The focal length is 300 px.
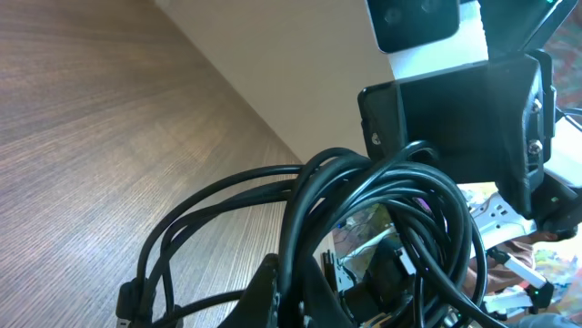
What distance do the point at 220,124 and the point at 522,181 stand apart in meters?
0.610

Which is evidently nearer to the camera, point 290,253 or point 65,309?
point 290,253

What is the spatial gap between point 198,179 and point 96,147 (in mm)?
156

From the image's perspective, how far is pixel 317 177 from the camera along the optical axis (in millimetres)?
95

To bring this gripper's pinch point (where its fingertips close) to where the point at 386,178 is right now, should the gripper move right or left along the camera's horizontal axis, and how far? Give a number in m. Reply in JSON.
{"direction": "right", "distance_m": 0.035}

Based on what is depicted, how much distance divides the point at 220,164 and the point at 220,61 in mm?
455

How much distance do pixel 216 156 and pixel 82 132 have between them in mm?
248

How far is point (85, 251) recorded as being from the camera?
265 mm

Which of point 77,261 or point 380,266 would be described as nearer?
point 77,261

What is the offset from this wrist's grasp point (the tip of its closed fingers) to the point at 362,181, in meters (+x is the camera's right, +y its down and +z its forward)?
(0.024, -0.028, 0.003)

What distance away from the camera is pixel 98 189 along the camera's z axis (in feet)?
1.038

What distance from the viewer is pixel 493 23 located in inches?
7.84

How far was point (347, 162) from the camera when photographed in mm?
101

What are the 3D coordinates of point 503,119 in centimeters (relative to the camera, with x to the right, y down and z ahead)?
(9.6, -2.0, 13.2)

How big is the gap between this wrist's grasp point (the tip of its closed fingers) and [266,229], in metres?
0.463

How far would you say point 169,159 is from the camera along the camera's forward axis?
44.4 cm

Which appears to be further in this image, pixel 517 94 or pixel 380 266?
pixel 380 266

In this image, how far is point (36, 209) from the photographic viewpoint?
255 mm

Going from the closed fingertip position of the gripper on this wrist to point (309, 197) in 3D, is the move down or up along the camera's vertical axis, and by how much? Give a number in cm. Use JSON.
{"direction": "up", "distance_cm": 2.4}

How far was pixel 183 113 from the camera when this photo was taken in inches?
22.19

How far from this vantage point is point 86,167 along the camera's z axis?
32.1 centimetres

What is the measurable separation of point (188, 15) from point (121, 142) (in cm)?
60.2

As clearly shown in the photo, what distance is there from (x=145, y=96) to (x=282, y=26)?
490 mm

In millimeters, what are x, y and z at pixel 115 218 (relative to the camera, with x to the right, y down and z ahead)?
(-187, 56, 310)

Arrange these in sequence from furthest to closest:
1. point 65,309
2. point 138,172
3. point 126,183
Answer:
point 138,172 > point 126,183 > point 65,309

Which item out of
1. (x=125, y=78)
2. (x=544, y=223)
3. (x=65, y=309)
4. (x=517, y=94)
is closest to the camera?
(x=517, y=94)

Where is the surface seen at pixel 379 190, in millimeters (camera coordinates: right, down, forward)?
(31, 9, 105)
